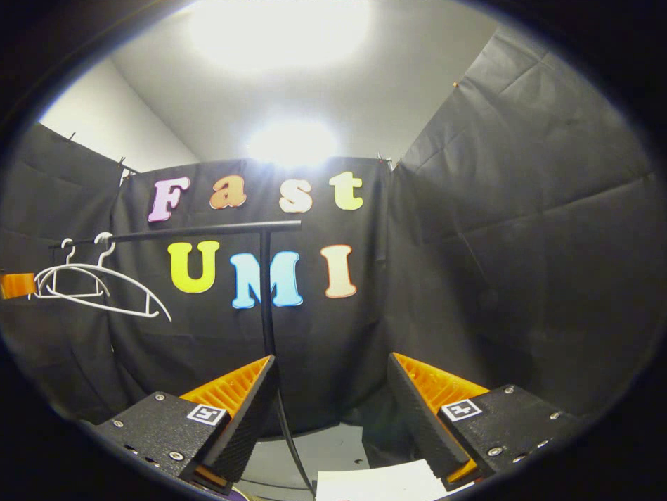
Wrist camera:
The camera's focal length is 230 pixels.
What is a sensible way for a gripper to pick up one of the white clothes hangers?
Grip it gently near the neck below the hook and lift it clear of the bar before pulling it away.
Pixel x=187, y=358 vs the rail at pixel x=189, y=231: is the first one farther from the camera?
yep
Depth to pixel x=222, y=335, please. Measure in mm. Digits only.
982
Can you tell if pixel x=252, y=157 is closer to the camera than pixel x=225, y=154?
yep
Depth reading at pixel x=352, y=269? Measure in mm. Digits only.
1199
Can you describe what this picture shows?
A fisheye view past two black-and-orange gripper fingers shows white hangers on a black rack, with colourful letters spelling "Fast UMI" on black fabric behind it.
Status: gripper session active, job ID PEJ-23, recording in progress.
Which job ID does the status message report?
PEJ-23
